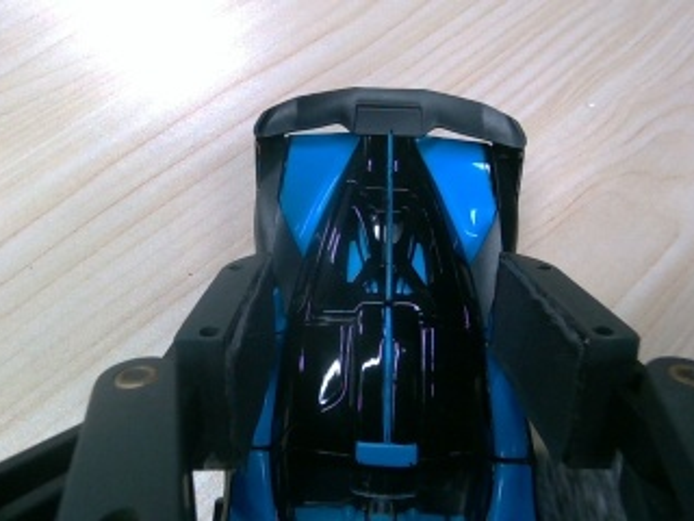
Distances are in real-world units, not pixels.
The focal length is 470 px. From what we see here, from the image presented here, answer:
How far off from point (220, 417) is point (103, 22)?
17.3cm

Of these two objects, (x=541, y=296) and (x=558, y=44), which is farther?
(x=558, y=44)

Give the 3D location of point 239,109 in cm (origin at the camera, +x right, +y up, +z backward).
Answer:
(-3.7, 5.2, -16.2)

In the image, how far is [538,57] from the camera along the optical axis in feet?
0.572

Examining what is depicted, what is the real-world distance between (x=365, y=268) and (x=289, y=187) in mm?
25

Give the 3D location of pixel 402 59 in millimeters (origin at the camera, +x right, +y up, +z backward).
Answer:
(20, 74, -173)

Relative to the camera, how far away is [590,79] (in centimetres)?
17.1

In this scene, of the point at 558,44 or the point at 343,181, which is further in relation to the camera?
the point at 558,44

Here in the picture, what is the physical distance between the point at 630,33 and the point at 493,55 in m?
0.056

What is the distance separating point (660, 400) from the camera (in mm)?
59

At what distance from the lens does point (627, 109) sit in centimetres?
16.6

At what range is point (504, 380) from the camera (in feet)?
0.293

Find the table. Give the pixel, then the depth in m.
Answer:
[44, 196], 0.146 m

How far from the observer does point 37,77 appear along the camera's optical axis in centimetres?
16.6

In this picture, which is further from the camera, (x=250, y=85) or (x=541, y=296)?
(x=250, y=85)

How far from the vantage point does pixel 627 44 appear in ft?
0.586

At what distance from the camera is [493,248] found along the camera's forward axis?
9.8 cm

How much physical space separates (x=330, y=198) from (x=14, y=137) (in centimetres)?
12.5
